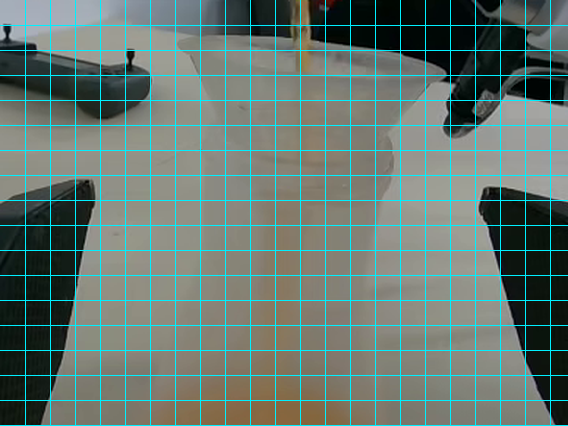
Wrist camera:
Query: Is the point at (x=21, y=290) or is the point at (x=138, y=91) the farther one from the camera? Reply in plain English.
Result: As for the point at (x=21, y=290) and the point at (x=138, y=91), the farther away is the point at (x=138, y=91).
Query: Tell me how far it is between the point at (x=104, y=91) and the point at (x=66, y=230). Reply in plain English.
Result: Between the point at (x=104, y=91) and the point at (x=66, y=230), the distance is 44.2 cm.
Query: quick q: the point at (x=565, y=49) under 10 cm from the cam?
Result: no
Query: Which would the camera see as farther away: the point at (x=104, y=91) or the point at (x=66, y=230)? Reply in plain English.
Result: Looking at the point at (x=104, y=91) and the point at (x=66, y=230), the one further back is the point at (x=104, y=91).
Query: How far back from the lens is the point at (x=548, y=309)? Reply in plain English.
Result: The camera is separated from the point at (x=548, y=309) by 8.5 cm.
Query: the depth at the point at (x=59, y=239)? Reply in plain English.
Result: Looking through the camera, the point at (x=59, y=239) is about 8.2 cm away.
